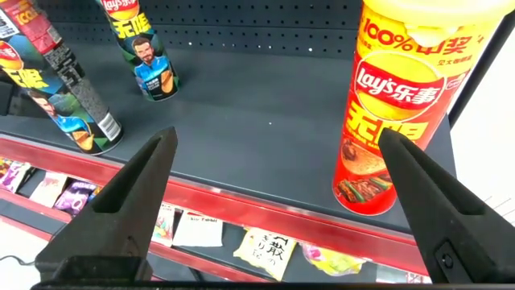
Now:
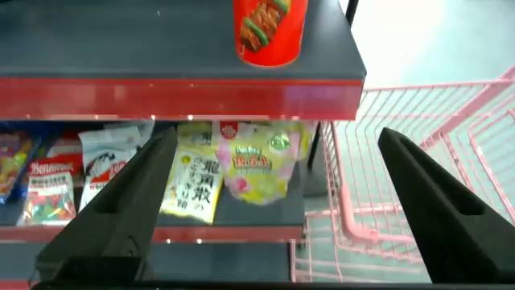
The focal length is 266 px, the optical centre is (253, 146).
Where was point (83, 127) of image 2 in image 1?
hidden
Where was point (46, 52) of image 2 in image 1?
[184, 156]
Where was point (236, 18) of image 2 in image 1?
[338, 175]
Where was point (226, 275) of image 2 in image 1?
out of view
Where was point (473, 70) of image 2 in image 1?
out of view
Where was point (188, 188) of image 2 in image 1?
[265, 240]
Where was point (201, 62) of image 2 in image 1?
[300, 194]
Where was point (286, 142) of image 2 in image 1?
hidden
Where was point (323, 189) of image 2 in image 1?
hidden
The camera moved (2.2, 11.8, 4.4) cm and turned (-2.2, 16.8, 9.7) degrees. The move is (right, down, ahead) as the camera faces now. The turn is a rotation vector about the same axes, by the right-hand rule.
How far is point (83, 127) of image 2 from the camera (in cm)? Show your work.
In image 1: hidden, so can't triangulate
Depth ≈ 73.0 cm
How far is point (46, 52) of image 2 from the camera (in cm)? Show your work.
In image 1: (184, 156)
Lens distortion: small
Without the rotation = (184, 156) rotated by (2.2, -16.8, -9.7) degrees = (94, 167)
Shift in y = 167 − 52 = 115 px
Pixels from centre = 167 − 146 = 21 px
Depth = (focal length × move down − pixels from centre × move ahead) / shift = (266 × 11.8 − 21 × 4.4) / 115 = (3138.8 − 92.4) / 115 = 3046.4 / 115 = 26.5 cm
